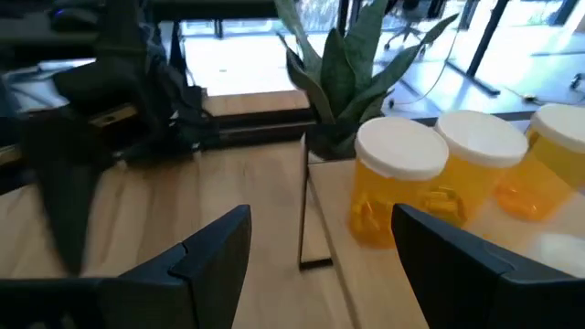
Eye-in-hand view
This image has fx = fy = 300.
I want to know how far the white cap @ (400, 149) is from the camera. Measure in cm.
14.3 centimeters.
Left of the end effector or right of it, where's the white cap @ (400, 149)?
Right.
Which vertical way does the arm shift, in its camera's picture, to aim straight at the white cap @ (400, 149)?
Up.
